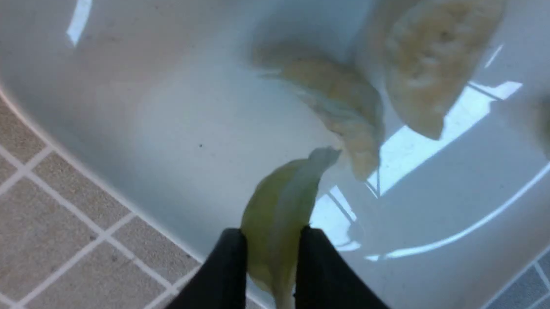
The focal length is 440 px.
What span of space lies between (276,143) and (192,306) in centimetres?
10.4

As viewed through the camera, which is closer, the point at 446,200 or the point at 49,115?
the point at 49,115

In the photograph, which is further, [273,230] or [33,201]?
[33,201]

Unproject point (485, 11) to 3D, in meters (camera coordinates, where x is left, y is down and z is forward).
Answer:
(-0.071, -0.048, 0.152)

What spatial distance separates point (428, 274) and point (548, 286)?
8.6cm

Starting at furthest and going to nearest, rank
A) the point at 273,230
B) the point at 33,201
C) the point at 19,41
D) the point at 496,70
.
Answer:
the point at 496,70 > the point at 33,201 > the point at 19,41 > the point at 273,230

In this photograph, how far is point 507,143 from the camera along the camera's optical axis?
0.204m

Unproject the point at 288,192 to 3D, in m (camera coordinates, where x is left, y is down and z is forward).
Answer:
(-0.004, 0.010, 0.115)

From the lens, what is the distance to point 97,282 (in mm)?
180

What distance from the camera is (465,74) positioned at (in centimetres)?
15.9

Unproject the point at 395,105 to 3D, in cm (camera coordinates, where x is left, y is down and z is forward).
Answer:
(-4.3, -1.7, 15.9)

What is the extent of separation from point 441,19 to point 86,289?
17.0 centimetres

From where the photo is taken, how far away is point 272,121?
0.564ft

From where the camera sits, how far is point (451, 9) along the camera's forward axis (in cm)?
15.1

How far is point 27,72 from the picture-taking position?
14.6cm

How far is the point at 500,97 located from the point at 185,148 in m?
0.136

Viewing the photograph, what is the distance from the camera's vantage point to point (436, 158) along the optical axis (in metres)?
0.197

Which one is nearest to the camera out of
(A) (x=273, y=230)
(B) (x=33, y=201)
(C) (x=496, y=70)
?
(A) (x=273, y=230)

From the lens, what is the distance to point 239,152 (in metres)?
0.173

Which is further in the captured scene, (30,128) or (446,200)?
(446,200)

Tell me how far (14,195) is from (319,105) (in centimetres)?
11.6

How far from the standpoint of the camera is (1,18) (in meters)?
0.138

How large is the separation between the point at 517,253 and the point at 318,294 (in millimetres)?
176
